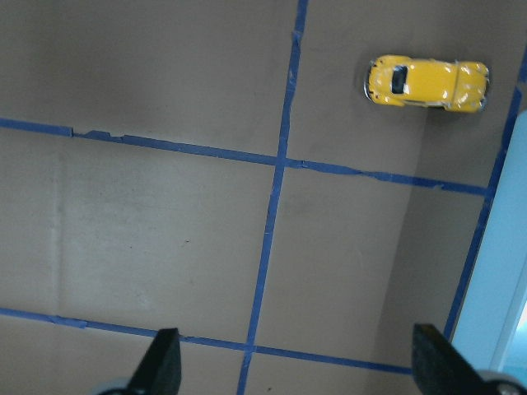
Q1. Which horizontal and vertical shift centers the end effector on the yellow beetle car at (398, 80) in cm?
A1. 11.7 right / 14.8 up

